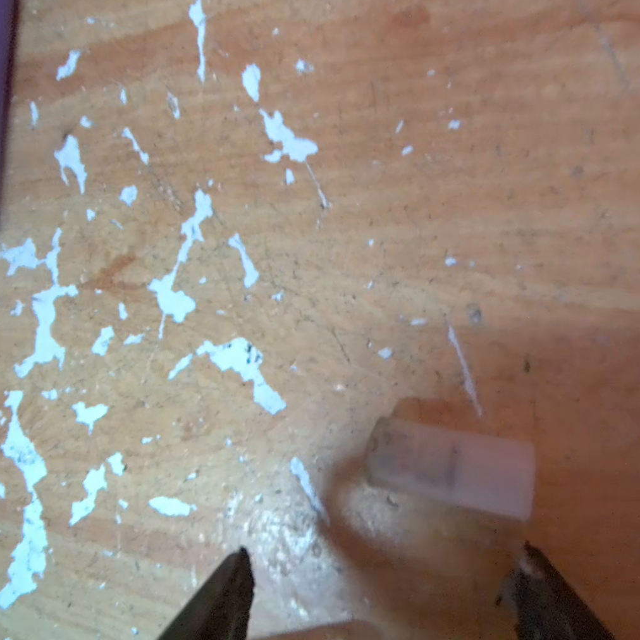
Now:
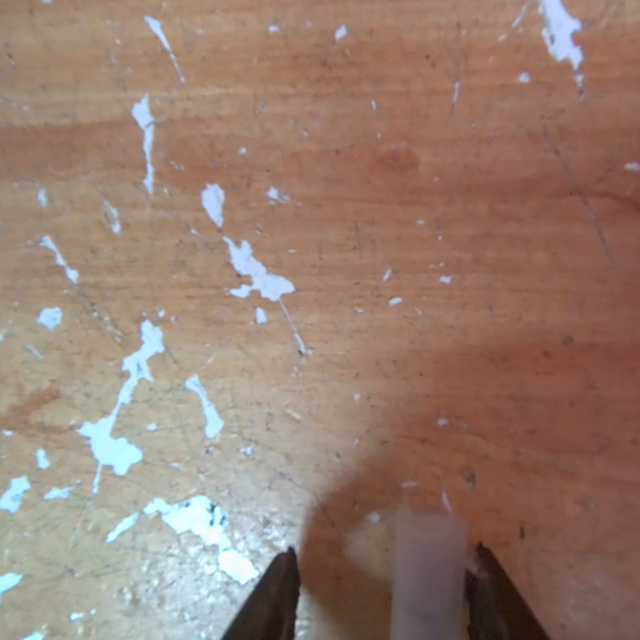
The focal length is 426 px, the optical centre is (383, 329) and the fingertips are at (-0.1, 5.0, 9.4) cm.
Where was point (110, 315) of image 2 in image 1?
[172, 188]
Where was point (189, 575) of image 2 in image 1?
[230, 406]
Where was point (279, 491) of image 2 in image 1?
[303, 332]
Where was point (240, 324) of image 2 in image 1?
[273, 186]
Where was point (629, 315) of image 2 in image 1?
out of view
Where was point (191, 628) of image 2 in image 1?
[232, 453]
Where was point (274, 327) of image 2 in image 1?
[300, 186]
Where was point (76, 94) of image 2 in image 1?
[147, 6]
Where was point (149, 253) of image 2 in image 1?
[201, 132]
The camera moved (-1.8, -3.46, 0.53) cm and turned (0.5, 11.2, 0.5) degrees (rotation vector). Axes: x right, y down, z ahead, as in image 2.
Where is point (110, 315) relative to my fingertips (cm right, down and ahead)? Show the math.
In image 1: (172, 188)
Lens distortion: small
With the camera's turn undone = (172, 188) rotated by (-0.5, -11.2, -0.5) degrees = (55, 177)
Shift in y = 177 − 315 = -138 px
Pixels from centre = 177 − 329 = -152 px
Depth = (focal length × move down − pixels from centre × move ahead) ÷ shift = (426 × (-3.46) − (-152) × 0.53) ÷ (-138) = (-1473.96 − (-80.56)) ÷ (-138) = -1393.4 ÷ (-138) = 10.1 cm
Right of the camera = (x − centre x) × depth ÷ focal length = (110 − 383) × 10.1 ÷ 426 = -6.5 cm
Down from the camera = (y − centre y) × depth ÷ focal length = (315 − 329) × 10.1 ÷ 426 = -0.3 cm
Offset = (right, down, depth) − fingertips = (-6.5, -0.3, 10.1) − (-0.1, 5.0, 9.4) = (-6.4, -5.3, 0.7) cm
Would the fingertips close on that exact spot? no
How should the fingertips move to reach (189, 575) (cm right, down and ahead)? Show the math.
In image 1: (230, 406)
Lens distortion: small
With the camera's turn undone = (230, 406) rotated by (-0.5, -11.2, -0.5) degrees = (128, 419)
Shift in y = 419 − 575 = -156 px
Pixels from centre = 419 − 329 = 90 px
Depth = (focal length × move down − pixels from centre × move ahead) ÷ shift = (426 × (-3.46) − 90 × 0.53) ÷ (-156) = (-1473.96 − 47.7) ÷ (-156) = -1521.66 ÷ (-156) = 9.8 cm
Right of the camera ≈ -4.4 cm
Down from the camera ≈ 5.3 cm
Offset = (right, down, depth) − fingertips = (-4.4, 5.3, 9.8) − (-0.1, 5.0, 9.4) = (-4.3, 0.3, 0.4) cm
Would the fingertips close on that exact spot? maybe
